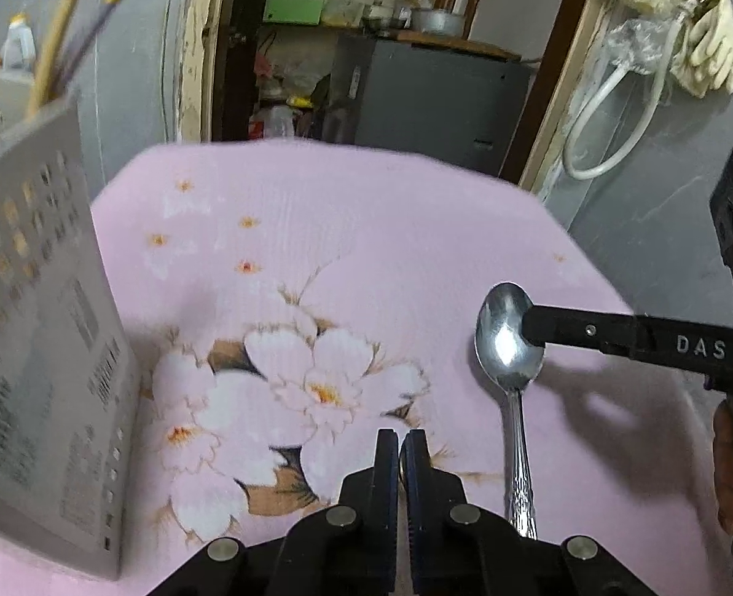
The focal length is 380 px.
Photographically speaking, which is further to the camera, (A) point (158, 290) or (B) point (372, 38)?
(B) point (372, 38)

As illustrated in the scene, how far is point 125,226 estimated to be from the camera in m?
0.234

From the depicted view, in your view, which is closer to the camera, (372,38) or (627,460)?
(627,460)

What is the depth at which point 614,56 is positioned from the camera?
1.482 feet

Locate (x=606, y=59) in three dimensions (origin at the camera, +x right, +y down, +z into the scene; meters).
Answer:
(0.434, -0.476, 0.505)

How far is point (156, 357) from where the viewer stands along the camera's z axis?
0.563 ft

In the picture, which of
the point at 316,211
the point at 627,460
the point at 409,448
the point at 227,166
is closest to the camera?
the point at 409,448

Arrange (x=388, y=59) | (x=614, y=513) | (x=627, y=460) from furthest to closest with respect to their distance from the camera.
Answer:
1. (x=388, y=59)
2. (x=627, y=460)
3. (x=614, y=513)

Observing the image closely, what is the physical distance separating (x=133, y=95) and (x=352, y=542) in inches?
28.12

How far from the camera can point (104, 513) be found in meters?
0.098

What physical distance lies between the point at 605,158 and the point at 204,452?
34.18 inches

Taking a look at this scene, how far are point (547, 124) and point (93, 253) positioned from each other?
32.74 inches

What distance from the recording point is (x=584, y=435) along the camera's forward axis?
174 millimetres

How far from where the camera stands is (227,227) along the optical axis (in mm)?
252

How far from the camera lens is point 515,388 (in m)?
0.180

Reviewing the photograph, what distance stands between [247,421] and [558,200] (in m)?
0.834

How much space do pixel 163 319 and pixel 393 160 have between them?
28.0cm

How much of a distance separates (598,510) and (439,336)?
0.132m

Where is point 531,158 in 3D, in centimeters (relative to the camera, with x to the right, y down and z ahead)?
(36.0, -32.4, 75.2)

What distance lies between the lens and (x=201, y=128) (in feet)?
1.939

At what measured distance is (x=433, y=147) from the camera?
3.423 feet

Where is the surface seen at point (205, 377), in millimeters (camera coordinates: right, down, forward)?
(-79, 36, 169)

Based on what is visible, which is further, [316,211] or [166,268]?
[316,211]
